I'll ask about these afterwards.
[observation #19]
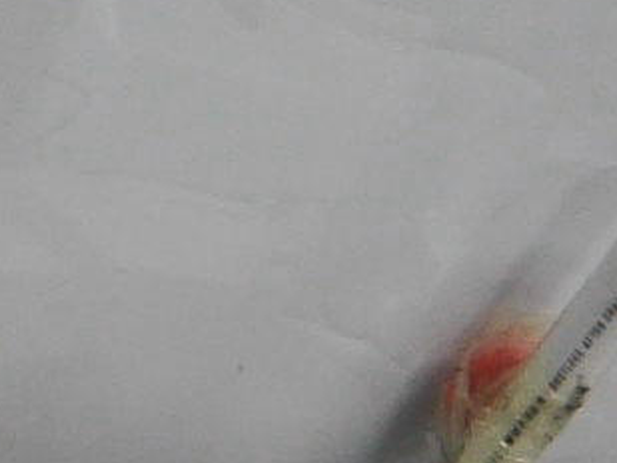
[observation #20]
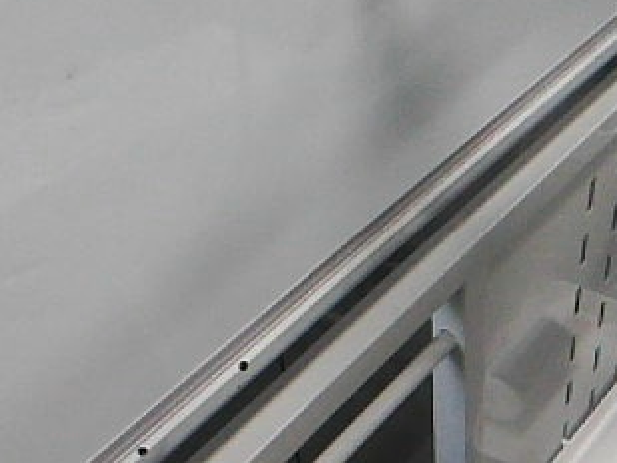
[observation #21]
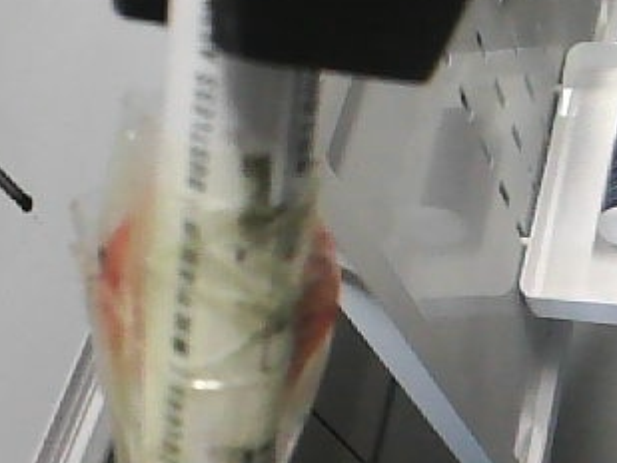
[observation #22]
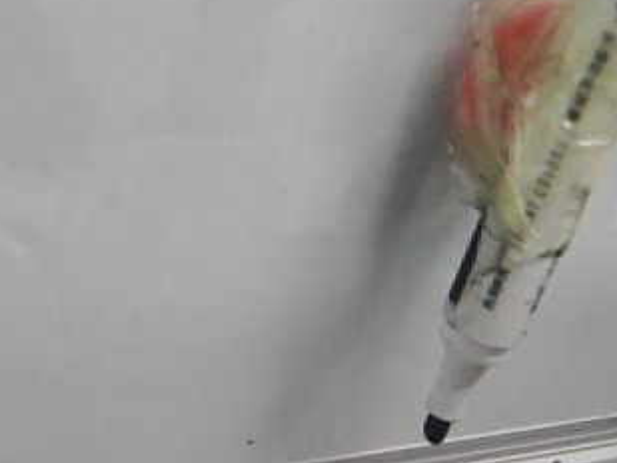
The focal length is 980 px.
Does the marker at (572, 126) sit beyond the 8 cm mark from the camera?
Yep.
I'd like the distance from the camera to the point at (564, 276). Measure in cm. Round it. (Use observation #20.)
The depth is 58 cm.
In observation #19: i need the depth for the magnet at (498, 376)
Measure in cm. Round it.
23 cm or so.
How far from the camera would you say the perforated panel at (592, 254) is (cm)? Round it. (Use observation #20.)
60 cm from the camera.
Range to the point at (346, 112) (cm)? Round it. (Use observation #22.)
That's 16 cm.
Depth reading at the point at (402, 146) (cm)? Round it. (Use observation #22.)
The point at (402, 146) sits about 17 cm away.
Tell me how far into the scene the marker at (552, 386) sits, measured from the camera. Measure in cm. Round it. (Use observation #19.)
Depth: 21 cm.
